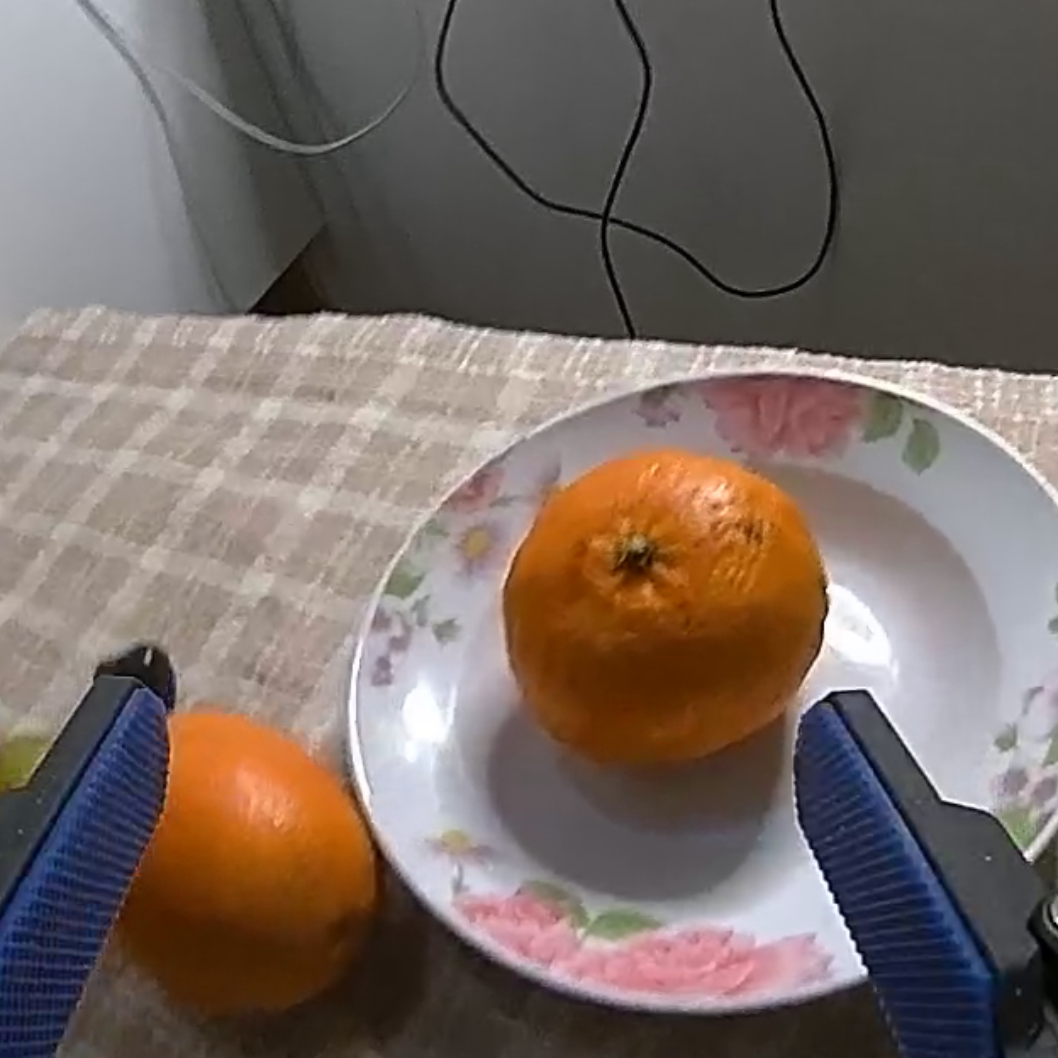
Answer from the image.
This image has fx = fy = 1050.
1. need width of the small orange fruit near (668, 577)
Around 7.1 centimeters
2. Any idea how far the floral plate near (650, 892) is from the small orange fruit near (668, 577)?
Around 7.0 centimeters
